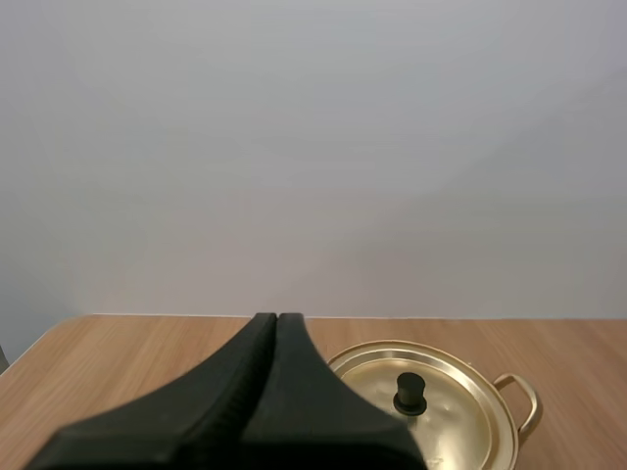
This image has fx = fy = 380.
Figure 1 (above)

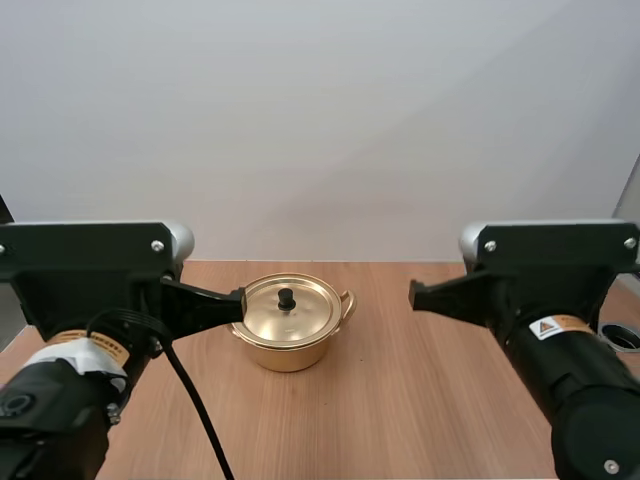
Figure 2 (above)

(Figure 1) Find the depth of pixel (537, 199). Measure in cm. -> 49.5 cm
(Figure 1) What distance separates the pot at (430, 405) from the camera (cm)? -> 31.9 cm
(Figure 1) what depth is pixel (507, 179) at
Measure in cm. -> 48.5 cm
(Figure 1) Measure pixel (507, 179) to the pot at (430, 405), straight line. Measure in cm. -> 30.8 cm
